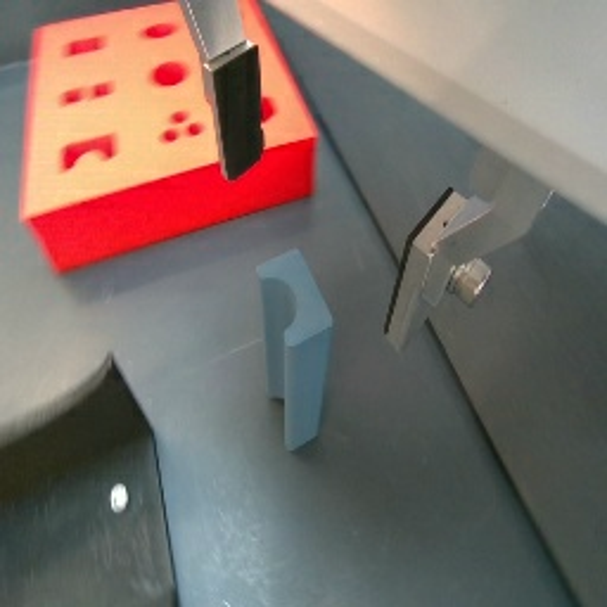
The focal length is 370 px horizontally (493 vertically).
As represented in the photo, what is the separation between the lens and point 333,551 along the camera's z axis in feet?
0.71

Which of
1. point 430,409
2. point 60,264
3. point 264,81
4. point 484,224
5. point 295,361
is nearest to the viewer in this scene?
point 484,224

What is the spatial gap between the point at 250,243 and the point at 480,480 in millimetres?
220

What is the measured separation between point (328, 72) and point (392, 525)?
0.34 metres

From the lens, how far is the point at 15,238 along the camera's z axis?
1.052ft

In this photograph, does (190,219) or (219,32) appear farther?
(190,219)

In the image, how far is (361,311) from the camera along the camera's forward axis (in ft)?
0.96

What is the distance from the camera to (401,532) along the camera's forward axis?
221 mm

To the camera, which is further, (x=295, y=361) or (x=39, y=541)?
(x=39, y=541)

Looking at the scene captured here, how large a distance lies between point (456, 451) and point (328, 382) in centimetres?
9.2

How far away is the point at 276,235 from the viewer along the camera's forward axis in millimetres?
328

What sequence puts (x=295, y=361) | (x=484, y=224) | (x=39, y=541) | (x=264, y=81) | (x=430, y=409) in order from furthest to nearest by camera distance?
(x=264, y=81)
(x=430, y=409)
(x=39, y=541)
(x=295, y=361)
(x=484, y=224)

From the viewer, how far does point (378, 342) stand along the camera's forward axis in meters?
0.28

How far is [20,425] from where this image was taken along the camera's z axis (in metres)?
0.19

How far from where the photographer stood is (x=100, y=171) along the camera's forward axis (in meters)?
0.29

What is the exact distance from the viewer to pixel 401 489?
0.23m

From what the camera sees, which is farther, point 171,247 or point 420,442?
point 171,247

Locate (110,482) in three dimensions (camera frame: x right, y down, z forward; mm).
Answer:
(-114, 82, 224)

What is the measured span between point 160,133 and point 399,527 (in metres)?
0.29

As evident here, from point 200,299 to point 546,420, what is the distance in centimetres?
24.5

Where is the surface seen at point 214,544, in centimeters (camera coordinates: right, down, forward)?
(-4.8, 10.7, 21.7)

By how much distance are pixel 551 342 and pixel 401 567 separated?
0.14 m

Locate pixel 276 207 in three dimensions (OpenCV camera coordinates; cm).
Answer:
(-1.9, -6.7, 34.4)
